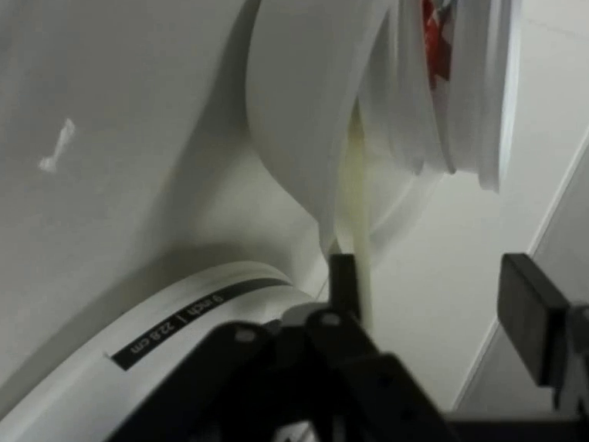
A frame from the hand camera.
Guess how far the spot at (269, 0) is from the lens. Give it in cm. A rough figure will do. around 17 centimeters
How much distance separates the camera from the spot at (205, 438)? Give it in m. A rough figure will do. around 0.10 meters
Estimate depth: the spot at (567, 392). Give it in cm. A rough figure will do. around 11 centimeters
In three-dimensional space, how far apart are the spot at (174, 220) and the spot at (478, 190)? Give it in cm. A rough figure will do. around 23 centimeters
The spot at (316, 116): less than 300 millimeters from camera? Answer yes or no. yes
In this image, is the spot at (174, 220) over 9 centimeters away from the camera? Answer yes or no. yes
